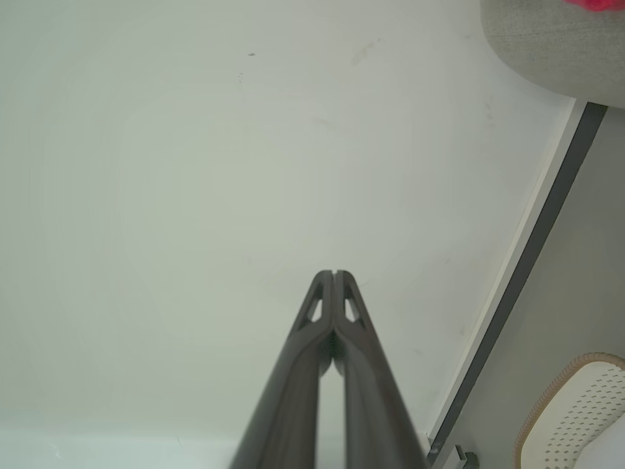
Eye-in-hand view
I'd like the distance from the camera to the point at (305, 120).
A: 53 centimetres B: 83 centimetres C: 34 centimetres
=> A
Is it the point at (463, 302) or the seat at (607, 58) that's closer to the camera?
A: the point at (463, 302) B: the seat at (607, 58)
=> B
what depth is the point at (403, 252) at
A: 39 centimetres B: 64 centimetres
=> B
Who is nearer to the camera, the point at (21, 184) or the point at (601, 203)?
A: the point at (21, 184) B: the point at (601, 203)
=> B
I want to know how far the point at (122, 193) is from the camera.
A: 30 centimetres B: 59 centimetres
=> B
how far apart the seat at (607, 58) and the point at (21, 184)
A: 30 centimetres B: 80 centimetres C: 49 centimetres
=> B
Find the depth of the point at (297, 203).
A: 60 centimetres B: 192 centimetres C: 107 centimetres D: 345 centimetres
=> A
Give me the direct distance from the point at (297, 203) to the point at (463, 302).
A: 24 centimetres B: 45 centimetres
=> B
